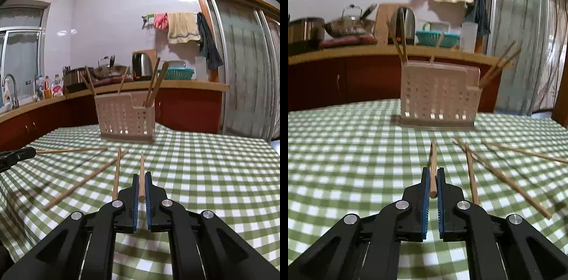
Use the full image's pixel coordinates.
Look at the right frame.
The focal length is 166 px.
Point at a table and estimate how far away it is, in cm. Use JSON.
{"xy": [326, 160], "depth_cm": 24.1}
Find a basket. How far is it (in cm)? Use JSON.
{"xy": [439, 93], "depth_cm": 34.5}
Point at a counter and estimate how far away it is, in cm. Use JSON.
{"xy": [332, 53], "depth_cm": 56.8}
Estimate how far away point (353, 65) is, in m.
0.62
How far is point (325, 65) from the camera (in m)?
0.60
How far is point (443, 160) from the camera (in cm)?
28.6
